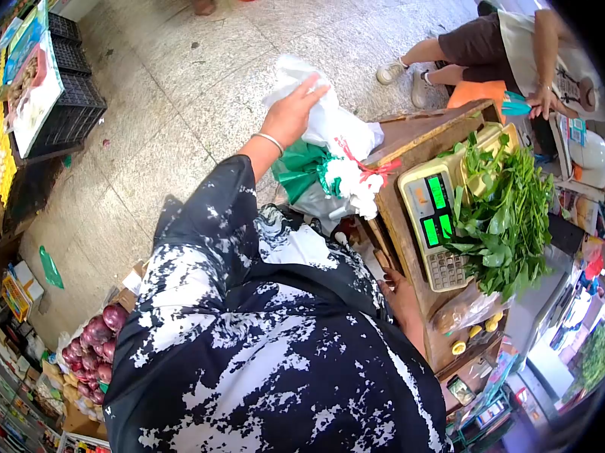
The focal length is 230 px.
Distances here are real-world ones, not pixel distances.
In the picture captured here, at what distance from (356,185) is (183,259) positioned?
0.33 metres

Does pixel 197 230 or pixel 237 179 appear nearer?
pixel 197 230

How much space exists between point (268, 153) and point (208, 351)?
10.84 inches

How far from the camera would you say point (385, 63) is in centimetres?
100.5

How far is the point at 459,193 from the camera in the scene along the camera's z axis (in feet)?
1.06

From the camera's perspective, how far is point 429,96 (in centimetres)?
108.0

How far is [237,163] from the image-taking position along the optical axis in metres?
0.30

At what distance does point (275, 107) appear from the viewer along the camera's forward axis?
0.35m

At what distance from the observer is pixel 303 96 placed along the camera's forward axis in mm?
333

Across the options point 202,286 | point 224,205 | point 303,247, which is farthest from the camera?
point 303,247

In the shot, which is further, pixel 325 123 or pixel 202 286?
pixel 325 123

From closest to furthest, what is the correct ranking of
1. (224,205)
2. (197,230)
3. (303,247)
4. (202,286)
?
(202,286), (197,230), (224,205), (303,247)

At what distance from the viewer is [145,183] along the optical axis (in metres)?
1.04

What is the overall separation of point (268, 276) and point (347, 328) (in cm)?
15.8

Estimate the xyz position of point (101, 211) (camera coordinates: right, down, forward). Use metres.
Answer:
(-1.235, -0.113, 1.042)

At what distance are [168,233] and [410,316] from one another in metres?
0.43

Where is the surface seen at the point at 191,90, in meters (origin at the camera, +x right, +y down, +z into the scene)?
(-0.533, -0.696, 0.926)

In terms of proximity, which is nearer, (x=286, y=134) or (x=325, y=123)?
(x=286, y=134)

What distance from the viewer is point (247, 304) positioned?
0.989 ft

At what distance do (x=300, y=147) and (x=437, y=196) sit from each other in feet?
1.12

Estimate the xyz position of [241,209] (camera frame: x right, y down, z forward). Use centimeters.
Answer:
(-7.9, -2.2, 29.7)

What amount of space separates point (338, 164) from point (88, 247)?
1.71 metres

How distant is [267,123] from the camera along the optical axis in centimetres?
35.5
